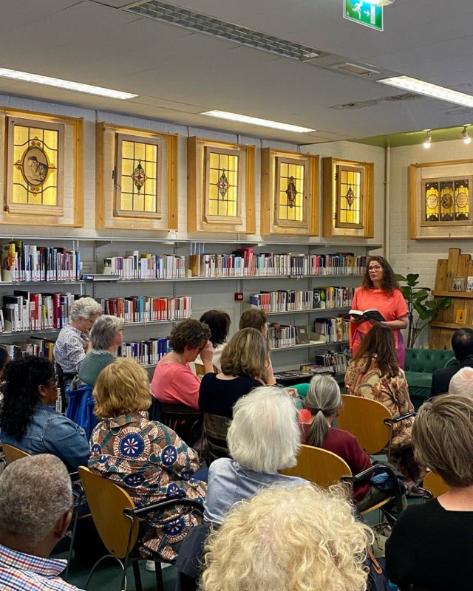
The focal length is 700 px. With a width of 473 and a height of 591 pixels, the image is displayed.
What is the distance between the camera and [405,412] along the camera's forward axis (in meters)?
5.00

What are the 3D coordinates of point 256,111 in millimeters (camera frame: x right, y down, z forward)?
(215, -1951, 7398)

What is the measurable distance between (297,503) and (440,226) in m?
9.54

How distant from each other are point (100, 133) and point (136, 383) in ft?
14.8

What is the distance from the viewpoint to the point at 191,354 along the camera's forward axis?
484cm

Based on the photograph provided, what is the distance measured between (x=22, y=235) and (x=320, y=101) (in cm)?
317

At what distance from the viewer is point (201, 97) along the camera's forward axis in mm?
6730

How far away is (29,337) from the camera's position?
22.8ft

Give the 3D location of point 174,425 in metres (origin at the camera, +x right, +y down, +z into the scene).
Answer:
(-0.42, 0.89, 4.78)

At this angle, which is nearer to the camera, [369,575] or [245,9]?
[369,575]

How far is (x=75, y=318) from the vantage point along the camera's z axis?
5.88 m

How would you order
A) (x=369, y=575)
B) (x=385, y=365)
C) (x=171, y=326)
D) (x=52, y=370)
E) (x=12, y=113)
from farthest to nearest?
(x=171, y=326) > (x=12, y=113) > (x=385, y=365) > (x=52, y=370) > (x=369, y=575)

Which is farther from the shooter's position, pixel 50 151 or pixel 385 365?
pixel 50 151

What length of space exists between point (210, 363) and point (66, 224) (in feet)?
8.64

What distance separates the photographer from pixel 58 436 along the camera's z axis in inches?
146

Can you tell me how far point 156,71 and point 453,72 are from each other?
243cm

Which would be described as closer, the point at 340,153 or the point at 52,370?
the point at 52,370

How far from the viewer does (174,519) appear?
334 centimetres

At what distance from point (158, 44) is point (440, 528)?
3.94 metres

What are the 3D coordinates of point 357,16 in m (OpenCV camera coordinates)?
(0.68, -1.58, 3.95)

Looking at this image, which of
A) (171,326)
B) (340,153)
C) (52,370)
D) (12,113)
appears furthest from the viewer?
(340,153)

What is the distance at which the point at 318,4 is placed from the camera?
13.5 feet

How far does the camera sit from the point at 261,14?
4285 mm
